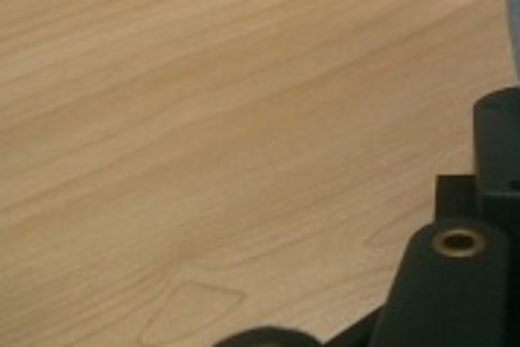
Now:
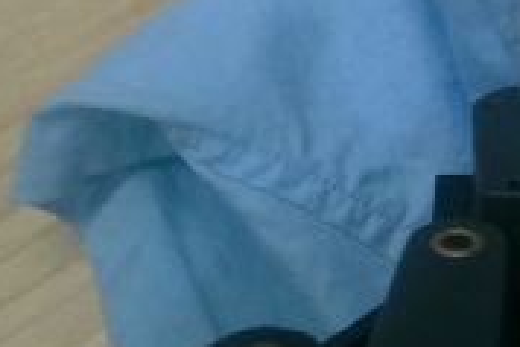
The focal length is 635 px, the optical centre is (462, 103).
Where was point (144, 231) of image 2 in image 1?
out of view
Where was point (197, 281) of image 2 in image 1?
out of view
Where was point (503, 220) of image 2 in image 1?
on the gripper
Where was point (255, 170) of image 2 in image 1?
out of view
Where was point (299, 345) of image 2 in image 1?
on the gripper
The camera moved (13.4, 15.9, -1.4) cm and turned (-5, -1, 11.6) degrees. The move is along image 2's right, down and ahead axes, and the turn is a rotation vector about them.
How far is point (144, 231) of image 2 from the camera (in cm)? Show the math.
Same point in image 1: out of view, so can't triangulate
Depth by eye ≈ 11.4 cm
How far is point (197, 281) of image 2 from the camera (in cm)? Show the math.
Same point in image 1: out of view, so can't triangulate
Depth by eye ≈ 10.8 cm
